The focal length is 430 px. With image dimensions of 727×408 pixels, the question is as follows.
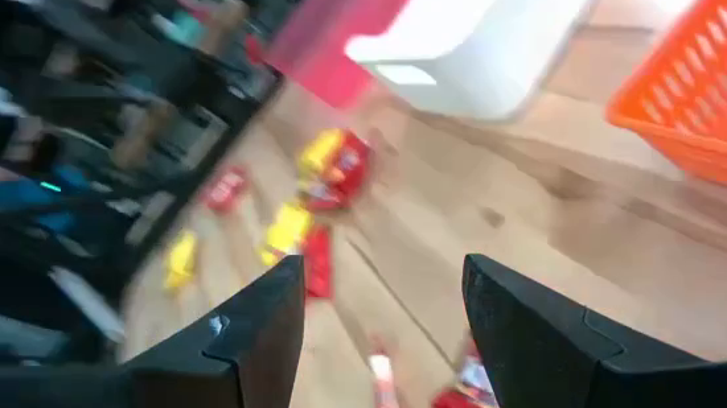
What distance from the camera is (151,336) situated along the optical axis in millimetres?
555

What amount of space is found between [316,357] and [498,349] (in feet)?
0.806

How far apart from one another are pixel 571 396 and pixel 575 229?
0.179m

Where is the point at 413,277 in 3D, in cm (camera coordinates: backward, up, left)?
(-28.9, -5.0, -3.3)

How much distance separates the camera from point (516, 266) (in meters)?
0.241

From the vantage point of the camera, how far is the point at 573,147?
25.5cm

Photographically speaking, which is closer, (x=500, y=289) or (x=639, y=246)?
(x=500, y=289)

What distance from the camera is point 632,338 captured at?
0.068 metres

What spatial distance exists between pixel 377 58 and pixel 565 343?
0.277m

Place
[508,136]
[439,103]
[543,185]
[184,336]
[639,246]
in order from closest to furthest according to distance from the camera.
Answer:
1. [184,336]
2. [639,246]
3. [543,185]
4. [508,136]
5. [439,103]

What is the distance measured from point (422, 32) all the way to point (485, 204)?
0.186 metres

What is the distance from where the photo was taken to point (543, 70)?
0.968 feet

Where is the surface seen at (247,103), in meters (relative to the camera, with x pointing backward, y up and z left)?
(-0.694, 0.163, 0.188)

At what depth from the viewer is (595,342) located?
0.216 ft

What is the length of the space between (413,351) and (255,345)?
21.1cm

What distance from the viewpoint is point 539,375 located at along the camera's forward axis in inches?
3.02

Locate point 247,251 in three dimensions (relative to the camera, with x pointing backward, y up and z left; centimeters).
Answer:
(-48.3, -5.4, 13.1)

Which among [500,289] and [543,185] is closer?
[500,289]

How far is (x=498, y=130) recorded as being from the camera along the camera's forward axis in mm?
305

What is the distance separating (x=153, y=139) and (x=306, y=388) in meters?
1.623

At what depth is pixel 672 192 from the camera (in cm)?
20.4

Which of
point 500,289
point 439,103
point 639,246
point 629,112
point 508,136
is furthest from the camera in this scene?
point 439,103
